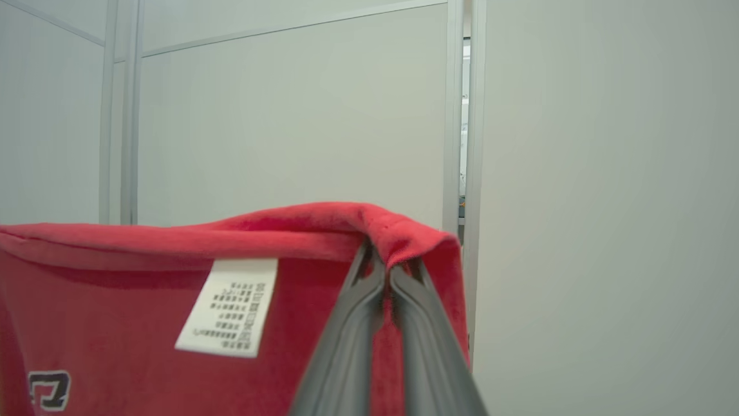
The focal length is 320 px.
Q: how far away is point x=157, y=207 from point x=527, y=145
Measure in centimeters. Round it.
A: 105 cm
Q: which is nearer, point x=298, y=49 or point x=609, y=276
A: point x=609, y=276
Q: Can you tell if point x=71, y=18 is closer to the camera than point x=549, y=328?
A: no
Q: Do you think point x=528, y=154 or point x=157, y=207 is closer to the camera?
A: point x=528, y=154
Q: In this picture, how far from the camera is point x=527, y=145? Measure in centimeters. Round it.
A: 69 cm
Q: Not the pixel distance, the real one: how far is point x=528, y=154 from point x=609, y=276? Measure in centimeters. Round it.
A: 30 cm
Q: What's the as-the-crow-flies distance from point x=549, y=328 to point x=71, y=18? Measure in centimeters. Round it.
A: 154 cm
